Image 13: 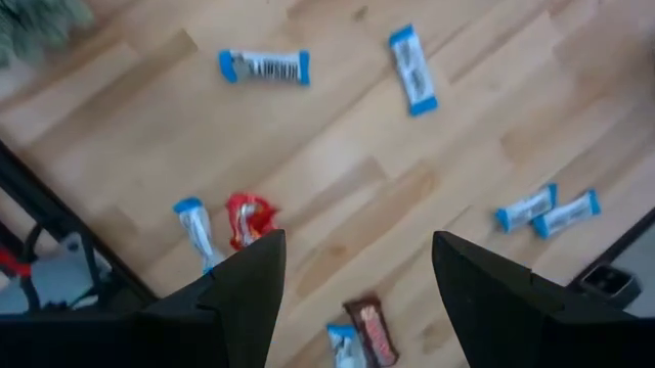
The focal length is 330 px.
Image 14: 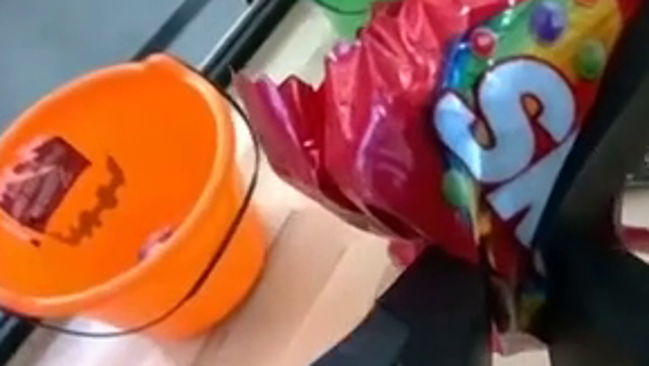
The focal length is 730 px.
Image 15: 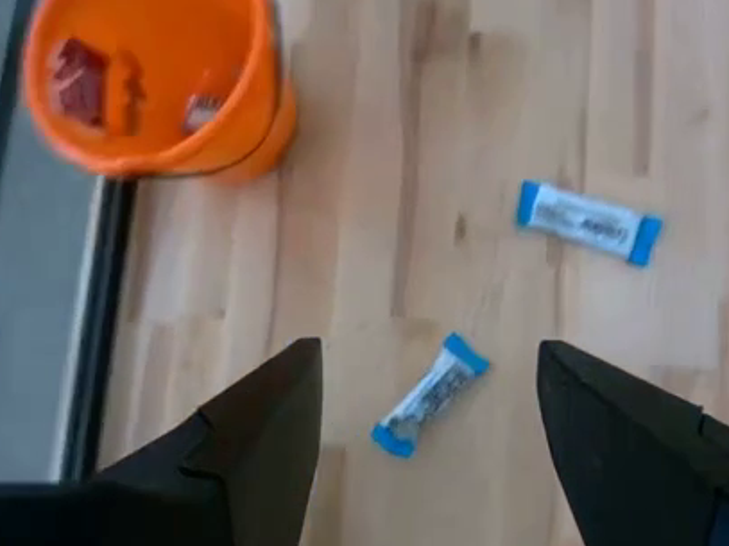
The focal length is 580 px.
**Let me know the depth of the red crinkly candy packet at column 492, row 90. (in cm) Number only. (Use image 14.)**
7.8

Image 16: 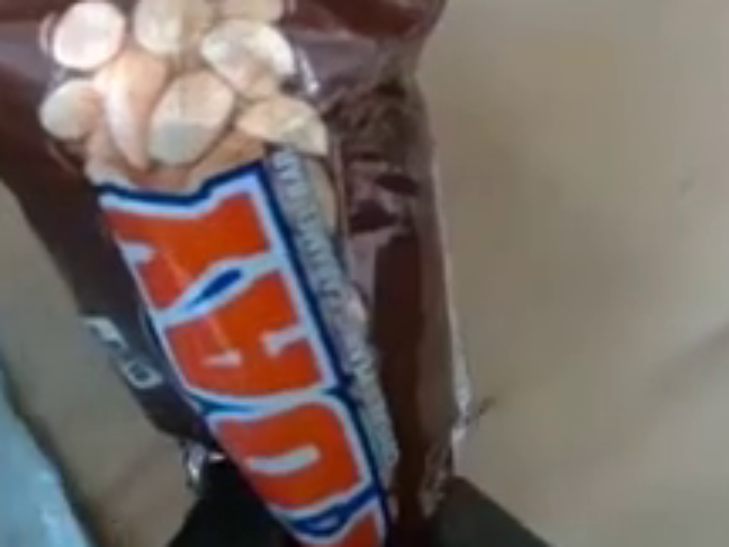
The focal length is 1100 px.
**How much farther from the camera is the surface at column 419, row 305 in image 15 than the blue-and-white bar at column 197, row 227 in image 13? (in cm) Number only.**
8.6

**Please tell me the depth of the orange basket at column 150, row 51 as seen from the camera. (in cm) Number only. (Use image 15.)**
44.1

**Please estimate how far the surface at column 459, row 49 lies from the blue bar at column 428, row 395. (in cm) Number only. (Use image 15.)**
25.9

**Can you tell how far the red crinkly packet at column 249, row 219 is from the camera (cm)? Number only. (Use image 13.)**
34.4

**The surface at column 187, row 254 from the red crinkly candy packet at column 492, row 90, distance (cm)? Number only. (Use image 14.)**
36.1

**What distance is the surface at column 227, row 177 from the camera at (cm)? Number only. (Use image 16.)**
7.3

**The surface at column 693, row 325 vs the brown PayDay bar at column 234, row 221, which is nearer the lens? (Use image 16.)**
brown PayDay bar at column 234, row 221

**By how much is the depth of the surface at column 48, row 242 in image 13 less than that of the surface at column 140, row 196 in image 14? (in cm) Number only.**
24.7

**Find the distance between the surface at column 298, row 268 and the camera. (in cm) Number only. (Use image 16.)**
7.7

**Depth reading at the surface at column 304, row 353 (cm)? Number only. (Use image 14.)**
49.8

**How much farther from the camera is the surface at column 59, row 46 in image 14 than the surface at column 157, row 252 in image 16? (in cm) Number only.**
209.3

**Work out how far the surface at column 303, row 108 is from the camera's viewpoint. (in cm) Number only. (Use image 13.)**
36.2

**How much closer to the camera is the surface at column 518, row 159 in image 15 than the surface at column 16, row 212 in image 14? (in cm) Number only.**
8.2

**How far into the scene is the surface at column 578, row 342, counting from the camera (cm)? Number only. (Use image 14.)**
8.5

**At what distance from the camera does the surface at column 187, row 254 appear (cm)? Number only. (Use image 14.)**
42.3

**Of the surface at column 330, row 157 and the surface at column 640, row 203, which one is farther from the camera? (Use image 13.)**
surface at column 640, row 203

